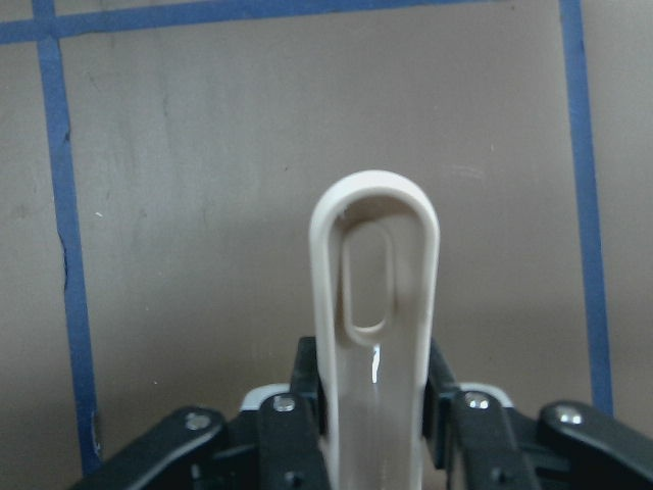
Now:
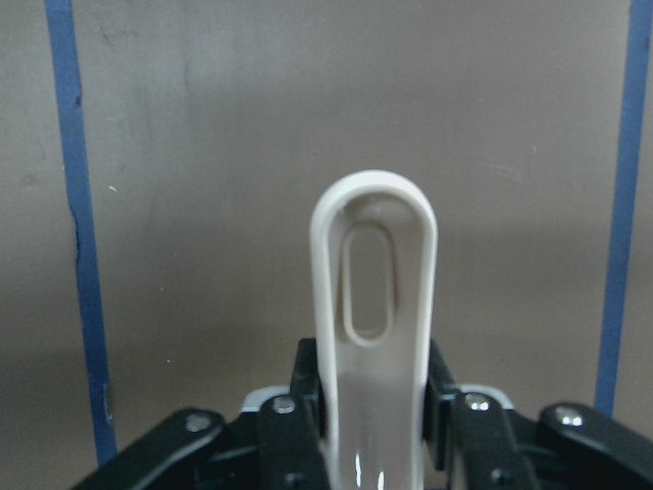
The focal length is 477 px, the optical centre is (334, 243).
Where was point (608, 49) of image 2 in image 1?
[547, 53]
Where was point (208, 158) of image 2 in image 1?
[187, 180]
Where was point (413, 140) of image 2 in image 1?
[377, 148]
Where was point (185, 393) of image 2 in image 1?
hidden
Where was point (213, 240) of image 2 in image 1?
[195, 257]
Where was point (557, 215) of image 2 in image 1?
[523, 209]
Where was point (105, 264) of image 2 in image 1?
[92, 288]
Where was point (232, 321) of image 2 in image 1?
[216, 336]
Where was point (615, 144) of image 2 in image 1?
[568, 137]
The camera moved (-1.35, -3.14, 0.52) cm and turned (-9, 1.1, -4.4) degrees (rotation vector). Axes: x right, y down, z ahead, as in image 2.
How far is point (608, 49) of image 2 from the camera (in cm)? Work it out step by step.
Match in image 1: (547, 53)
Lens distortion: small
Without the rotation = (547, 53) rotated by (9, -1.1, 4.4) degrees = (570, -20)
Disparity in y = -20 - 49 = -69 px
Pixels from centre = -20 - 243 = -263 px
Depth = (focal length * move down - pixels from centre * move ahead) / disparity = (477 * (-3.14) - (-263) * 0.52) / (-69) = (-1497.78 - (-136.76)) / (-69) = -1361.02 / (-69) = 19.7 cm
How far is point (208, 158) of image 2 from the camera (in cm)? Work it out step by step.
Match in image 1: (187, 180)
Lens distortion: small
Without the rotation = (187, 180) rotated by (9, -1.1, 4.4) degrees = (180, 89)
Disparity in y = 89 - 158 = -69 px
Pixels from centre = 89 - 243 = -154 px
Depth = (focal length * move down - pixels from centre * move ahead) / disparity = (477 * (-3.14) - (-154) * 0.52) / (-69) = (-1497.78 - (-80.08)) / (-69) = -1417.7 / (-69) = 20.5 cm
